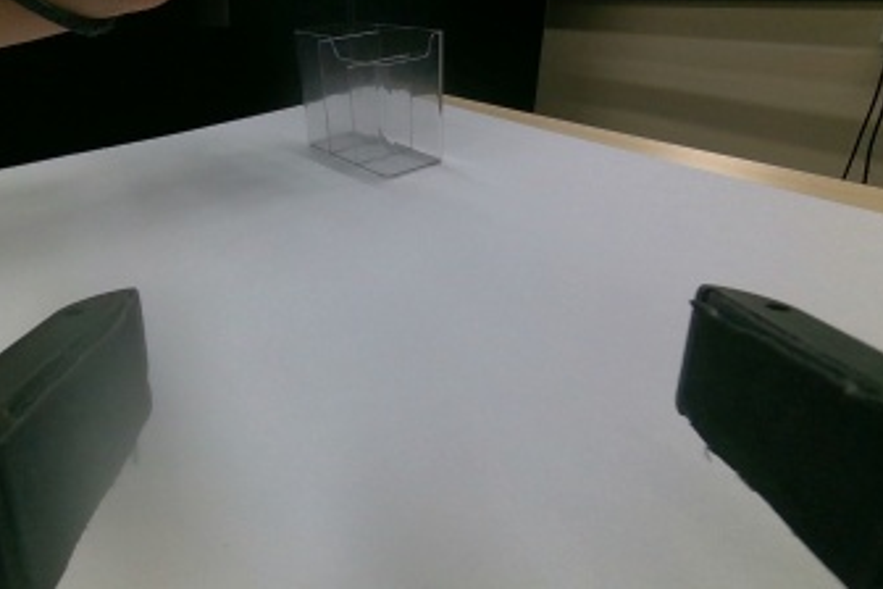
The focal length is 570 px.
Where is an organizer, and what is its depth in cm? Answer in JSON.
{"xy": [371, 88], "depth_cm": 41.0}
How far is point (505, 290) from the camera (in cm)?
29.1
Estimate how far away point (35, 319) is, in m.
0.305
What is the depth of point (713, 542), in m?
0.163
